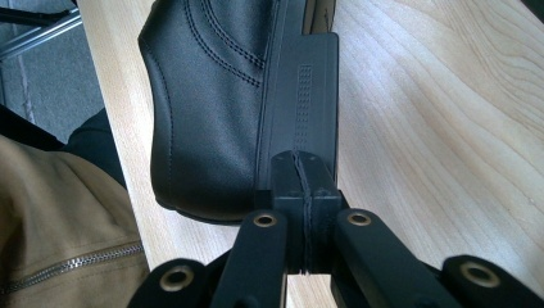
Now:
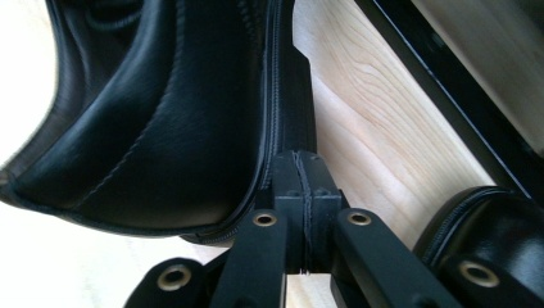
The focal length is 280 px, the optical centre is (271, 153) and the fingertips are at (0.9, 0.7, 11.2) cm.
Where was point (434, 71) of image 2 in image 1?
out of view
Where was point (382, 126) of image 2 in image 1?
[537, 128]
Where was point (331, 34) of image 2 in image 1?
[472, 24]
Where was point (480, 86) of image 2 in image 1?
out of view
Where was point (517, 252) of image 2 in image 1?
out of view
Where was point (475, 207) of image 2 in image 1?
out of view
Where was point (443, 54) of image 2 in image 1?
out of view
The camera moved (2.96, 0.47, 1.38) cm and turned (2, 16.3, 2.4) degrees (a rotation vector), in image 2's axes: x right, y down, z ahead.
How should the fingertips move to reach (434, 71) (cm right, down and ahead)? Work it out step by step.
In image 1: out of view, so can't triangulate
Depth ≈ 19.5 cm
Right of the camera ≈ 11.5 cm
Down from the camera ≈ -5.8 cm
From the fingertips = (right, down, depth) − fingertips = (11.5, -5.8, 19.5) − (0.9, 0.7, 11.2) = (10.6, -6.5, 8.3) cm
Between the fingers? no
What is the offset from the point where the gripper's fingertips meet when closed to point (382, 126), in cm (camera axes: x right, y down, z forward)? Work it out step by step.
In image 1: (537, 128)
Lens distortion: small
Corrected for the turn = (537, 128) rotated by (-2, -16.3, -2.4) degrees = (414, 134)
Parallax in x = 414 − 382 = 32 px
Pixels from centre = 414 − 271 = 143 px
Depth = (focal length × move right − pixels from centre × move ahead) / parallax = (280 × 2.96 − 143 × 1.38) / 32 = (828.8 − 197.34) / 32 = 631.46 / 32 = 19.7 cm
Right of the camera = (x − centre x) × depth / focal length = (382 − 271) × 19.7 / 280 = 7.8 cm
Down from the camera = (y − centre y) × depth / focal length = (126 − 153) × 19.7 / 280 = -1.9 cm
From the fingertips = (right, down, depth) − fingertips = (7.8, -1.9, 19.7) − (0.9, 0.7, 11.2) = (6.9, -2.6, 8.5) cm
Between the fingers? no
